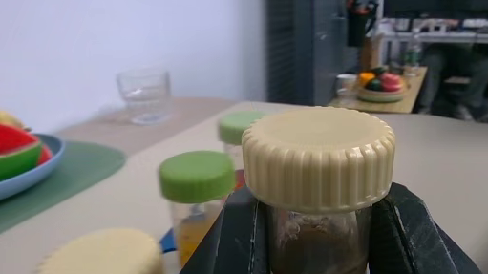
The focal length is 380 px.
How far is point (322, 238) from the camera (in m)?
0.077
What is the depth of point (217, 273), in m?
0.063
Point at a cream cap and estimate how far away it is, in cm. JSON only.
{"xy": [315, 160], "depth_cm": 6.7}
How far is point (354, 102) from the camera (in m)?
1.334
